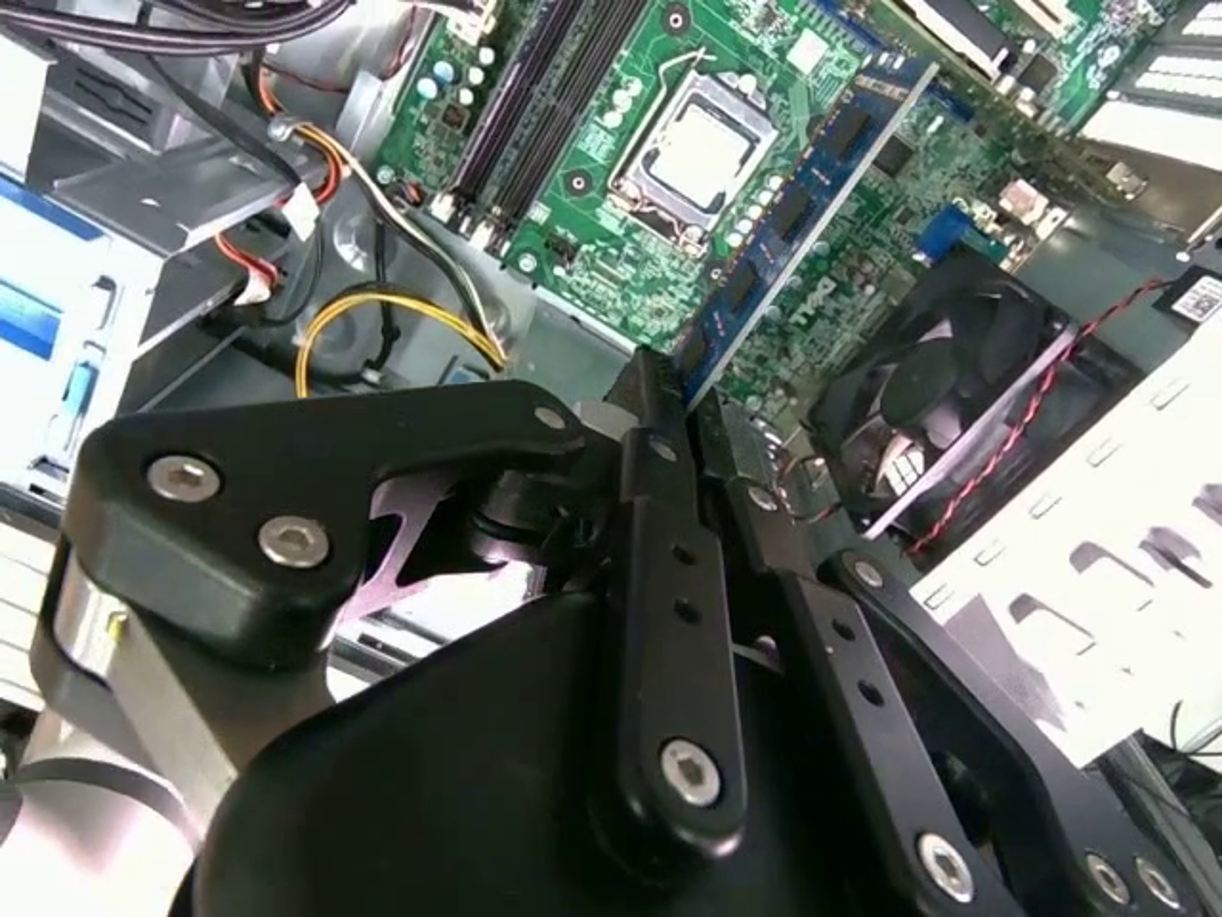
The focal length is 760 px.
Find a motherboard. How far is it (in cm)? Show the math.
Location: (621, 148)
Edges: (430, 213), (1064, 213)
Apparent size = 1064 - 430 = 634 px
Physical size: about 26.0 cm
Distance from the camera = focal length * physical size / apparent size = 760 * 26.0 / 634 = 31.2 cm
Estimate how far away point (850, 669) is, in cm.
8.5
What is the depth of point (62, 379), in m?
0.22
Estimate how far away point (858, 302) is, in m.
0.36
